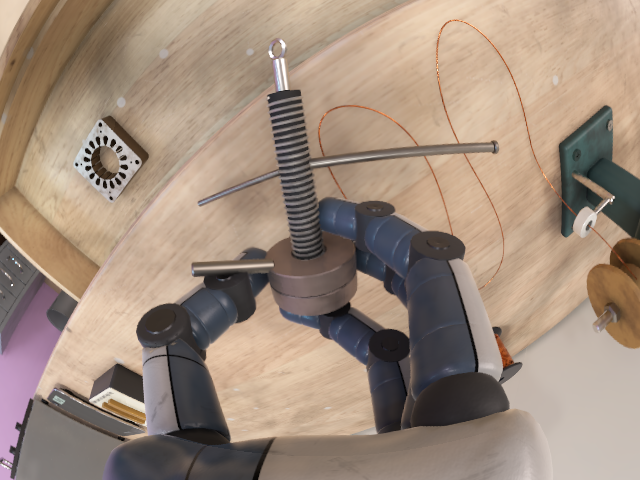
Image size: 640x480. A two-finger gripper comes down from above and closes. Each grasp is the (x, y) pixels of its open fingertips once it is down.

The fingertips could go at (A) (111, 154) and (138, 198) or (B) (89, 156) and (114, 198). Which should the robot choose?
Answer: A

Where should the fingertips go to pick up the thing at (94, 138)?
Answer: [[91, 187], [113, 159]]

